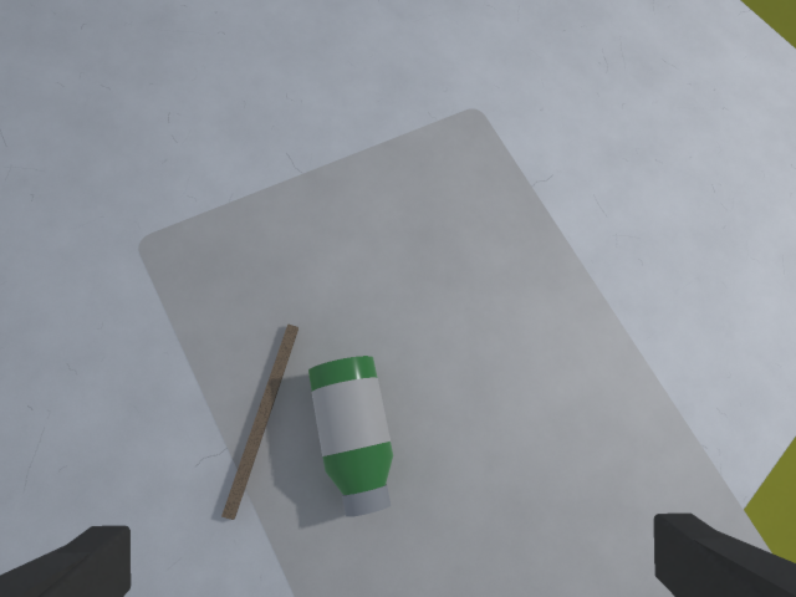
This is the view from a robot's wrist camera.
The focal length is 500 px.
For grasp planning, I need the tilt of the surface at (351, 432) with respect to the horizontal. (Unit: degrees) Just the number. 8
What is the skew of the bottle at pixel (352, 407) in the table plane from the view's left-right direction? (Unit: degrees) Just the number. 78
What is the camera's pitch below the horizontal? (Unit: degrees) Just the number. 71
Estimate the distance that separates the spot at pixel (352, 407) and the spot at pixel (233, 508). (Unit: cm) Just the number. 10.5
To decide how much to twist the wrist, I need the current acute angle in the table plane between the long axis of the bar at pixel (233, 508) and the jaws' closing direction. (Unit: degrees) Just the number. 74
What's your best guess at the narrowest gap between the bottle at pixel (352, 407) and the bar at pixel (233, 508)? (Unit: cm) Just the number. 2.1
